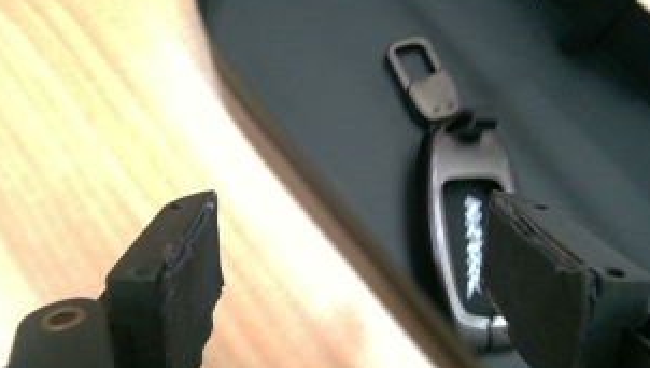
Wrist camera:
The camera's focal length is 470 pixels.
sensor-to-dark key fob at pixel (x=461, y=222) distance: 7.1in
sensor-to-metal clip at pixel (x=425, y=74) distance: 8.6in
sensor-to-point at (x=629, y=50) distance: 8.6in
sensor-to-point at (x=640, y=192) distance: 8.1in
sensor-to-point at (x=194, y=229) distance: 3.3in
